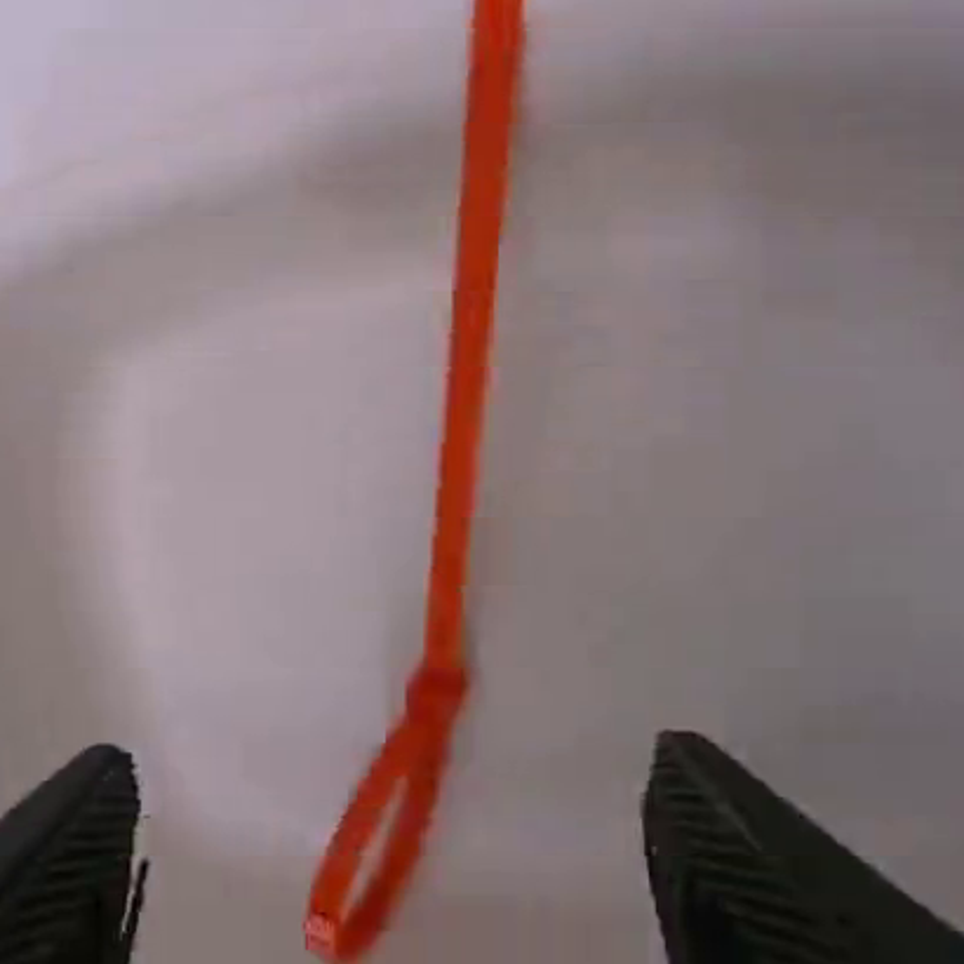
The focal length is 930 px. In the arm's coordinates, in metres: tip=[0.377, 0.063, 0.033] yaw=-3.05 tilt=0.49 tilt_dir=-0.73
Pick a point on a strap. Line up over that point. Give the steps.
Strap: at (410, 765)
Spot straight below the gripper: (531, 617)
Error right in the image ≈ -0.022 m
Error up in the image ≈ -0.029 m
Image right, in the arm's axes = (cos(yaw), sin(yaw)) = (cos(-3.05), sin(-3.05)) = (-0.996, -0.091)
Image up, in the arm's axes = (-sin(yaw), cos(yaw)) = (0.091, -0.996)
Move = error right * image right + error up * image up = -0.022 * (-0.996, -0.091) + (-0.029) * (0.091, -0.996) = (0.019, 0.031) m
Goal = tip + move = (0.377, 0.063) + (0.019, 0.031) = (0.396, 0.094) m
Distance to move = sqrt(0.019^2 + 0.031^2) = 0.036 m
Already lined up (within 0.02 m)? 0.036 >= 0.02, so no
